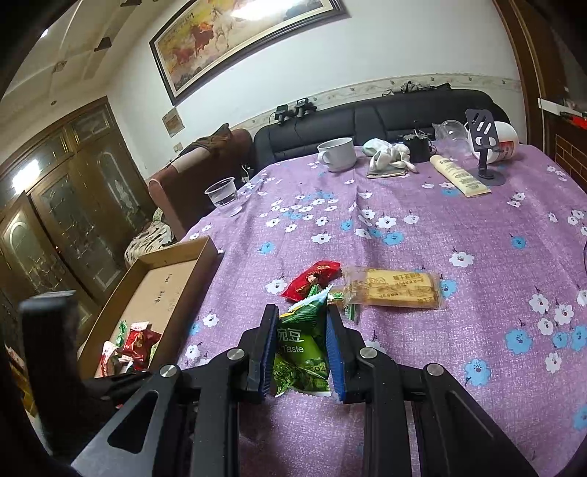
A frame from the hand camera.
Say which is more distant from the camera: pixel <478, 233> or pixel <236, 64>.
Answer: Pixel <236, 64>.
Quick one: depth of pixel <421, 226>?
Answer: 0.25 m.
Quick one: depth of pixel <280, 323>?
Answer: 0.11 m.
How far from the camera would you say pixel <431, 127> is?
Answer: 1.04 m.
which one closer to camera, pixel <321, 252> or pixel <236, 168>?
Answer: Pixel <321, 252>.
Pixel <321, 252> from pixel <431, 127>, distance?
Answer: 1.32 m.
